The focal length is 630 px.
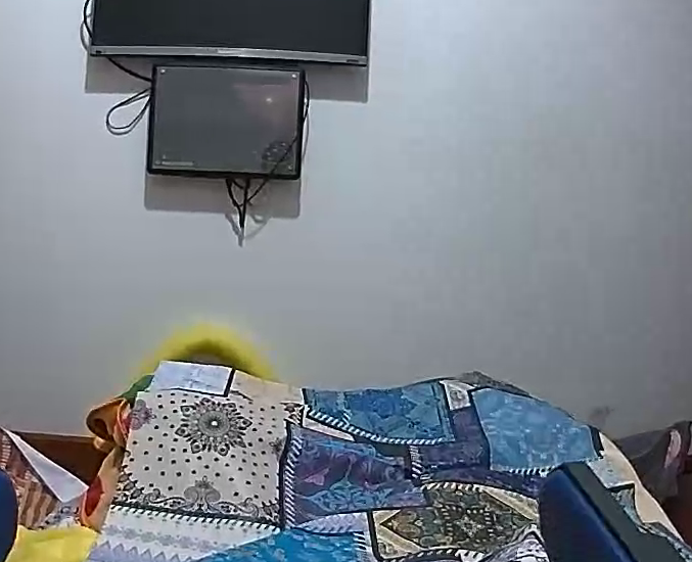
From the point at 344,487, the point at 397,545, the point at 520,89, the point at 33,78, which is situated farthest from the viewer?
the point at 520,89

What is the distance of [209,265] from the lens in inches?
66.50

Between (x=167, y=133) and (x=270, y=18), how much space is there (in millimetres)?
407

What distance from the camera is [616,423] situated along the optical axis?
200.6cm

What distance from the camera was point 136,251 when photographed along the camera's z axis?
64.92 inches

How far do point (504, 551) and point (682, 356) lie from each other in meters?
1.77

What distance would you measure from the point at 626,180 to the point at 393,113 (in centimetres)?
79.3

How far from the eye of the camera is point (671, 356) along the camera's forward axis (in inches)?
78.56

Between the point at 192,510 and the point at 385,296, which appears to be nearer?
the point at 192,510

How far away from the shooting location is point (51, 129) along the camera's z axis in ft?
5.10

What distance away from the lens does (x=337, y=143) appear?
1.69 metres

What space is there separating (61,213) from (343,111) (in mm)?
826

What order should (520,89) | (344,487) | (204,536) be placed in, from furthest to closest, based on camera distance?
(520,89)
(344,487)
(204,536)

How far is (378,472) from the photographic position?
922 mm

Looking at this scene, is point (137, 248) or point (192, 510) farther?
point (137, 248)

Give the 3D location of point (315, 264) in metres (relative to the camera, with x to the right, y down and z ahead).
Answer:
(-0.084, -0.047, 1.737)

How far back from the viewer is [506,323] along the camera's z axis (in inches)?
73.26

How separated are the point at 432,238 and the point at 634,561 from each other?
170.9cm

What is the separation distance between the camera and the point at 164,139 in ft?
5.05

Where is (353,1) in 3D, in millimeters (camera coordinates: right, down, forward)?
(32, -748, 1572)

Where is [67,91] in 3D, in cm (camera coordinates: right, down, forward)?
(-75.0, -52.6, 154.5)

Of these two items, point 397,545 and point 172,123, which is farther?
point 172,123

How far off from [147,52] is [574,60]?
125.2 centimetres
